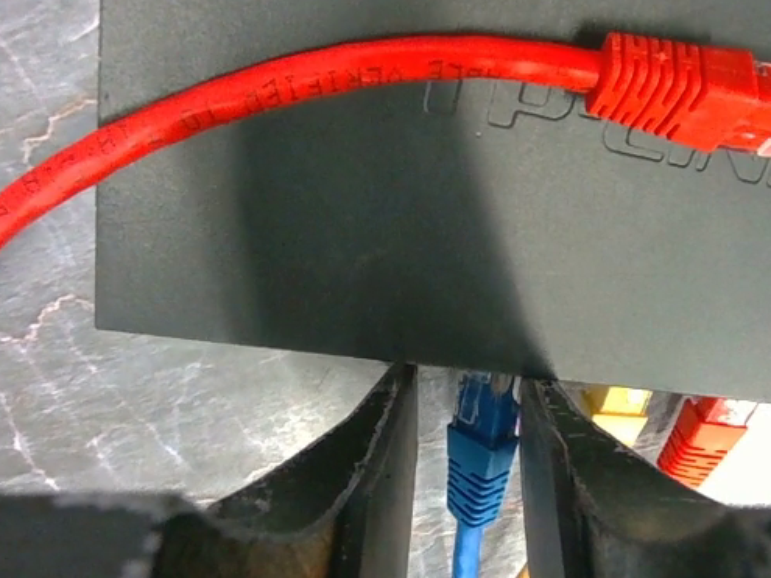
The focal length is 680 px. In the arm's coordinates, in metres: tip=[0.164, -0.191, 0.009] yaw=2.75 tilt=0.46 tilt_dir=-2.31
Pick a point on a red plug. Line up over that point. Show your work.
Red plug: pixel (697, 95)
Going straight down, the gripper lands at: (467, 377)
Offset right in the picture ≈ 0.030 m
Offset up in the picture ≈ 0.064 m
Picture right, in the arm's axes = (cos(yaw), sin(yaw)) = (cos(2.75), sin(2.75)) = (-0.924, 0.382)
Picture up, in the arm's axes = (-sin(yaw), cos(yaw)) = (-0.382, -0.924)
Move = offset right · picture right + offset up · picture up = 0.030 · (-0.924, 0.382) + 0.064 · (-0.382, -0.924) = (-0.052, -0.048) m
New position = tip + move = (0.164, -0.191) + (-0.052, -0.048) = (0.112, -0.239) m
Length of the move = √((-0.052)² + (-0.048)²) = 0.071 m
Lined up already (within 0.02 m)? 0.071 ≥ 0.02, so no
